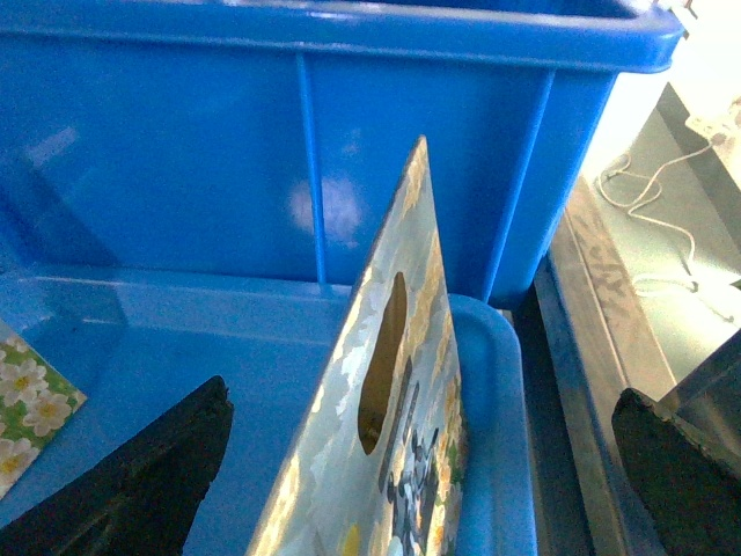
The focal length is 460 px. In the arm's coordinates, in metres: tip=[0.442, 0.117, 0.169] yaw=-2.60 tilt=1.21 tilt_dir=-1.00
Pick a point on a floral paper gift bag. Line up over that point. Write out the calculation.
Floral paper gift bag: at (372, 475)
Going straight down, the gripper lands at: (423, 467)
Gap right in the image: about -0.012 m
Gap up in the image: about -0.015 m
Image right, in the arm's axes = (cos(yaw), sin(yaw)) = (cos(-2.60), sin(-2.60)) = (-0.857, -0.516)
Image up, in the arm's axes = (-sin(yaw), cos(yaw)) = (0.516, -0.857)
Move = gap right * image right + gap up * image up = -0.012 * (-0.857, -0.516) + (-0.015) * (0.516, -0.857) = (0.003, 0.019) m
Target = tip + move = (0.442, 0.117) + (0.003, 0.019) = (0.445, 0.136) m
Length of the move = sqrt(0.003^2 + 0.019^2) = 0.019 m
Lined up before moving (within 0.02 m)? 0.019 < 0.02, so yes
